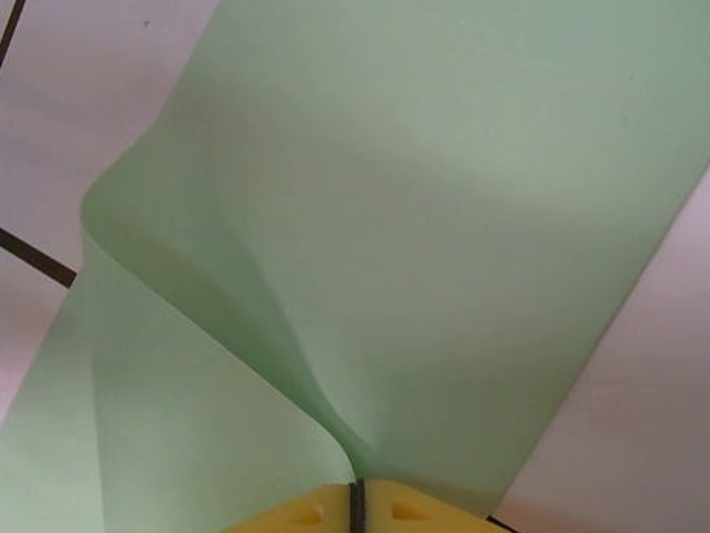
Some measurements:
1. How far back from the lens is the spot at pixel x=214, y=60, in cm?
12.2 centimeters
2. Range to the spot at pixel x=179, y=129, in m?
0.123 meters
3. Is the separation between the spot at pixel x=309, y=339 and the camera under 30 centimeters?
yes
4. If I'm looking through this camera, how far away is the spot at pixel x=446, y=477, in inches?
3.6 inches
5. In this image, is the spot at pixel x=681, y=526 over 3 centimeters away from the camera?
yes
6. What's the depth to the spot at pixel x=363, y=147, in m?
0.105 meters
